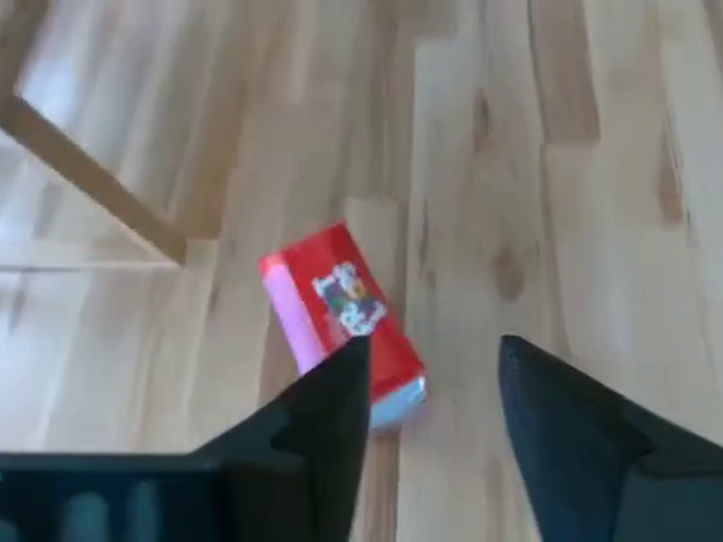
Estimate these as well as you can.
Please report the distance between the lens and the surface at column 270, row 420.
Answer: 6.7 cm
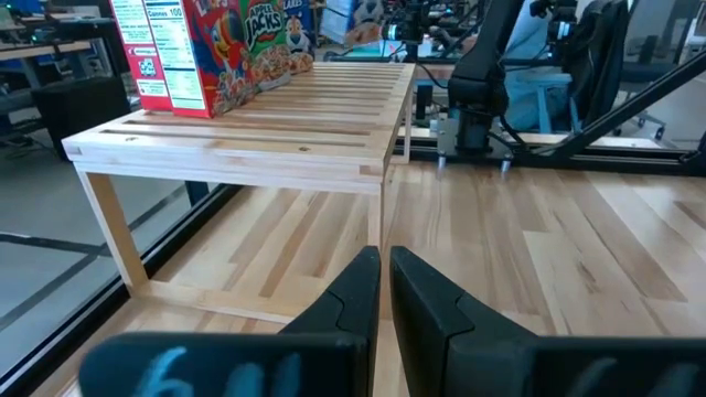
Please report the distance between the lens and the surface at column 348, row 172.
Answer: 23.9 cm
